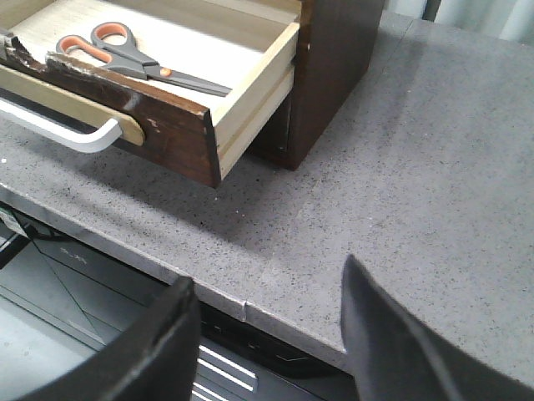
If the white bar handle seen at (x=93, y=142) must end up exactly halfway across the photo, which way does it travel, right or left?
Right.

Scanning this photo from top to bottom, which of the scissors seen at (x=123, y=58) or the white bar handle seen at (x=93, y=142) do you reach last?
The white bar handle.

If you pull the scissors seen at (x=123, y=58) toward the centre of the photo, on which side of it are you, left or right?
Right.

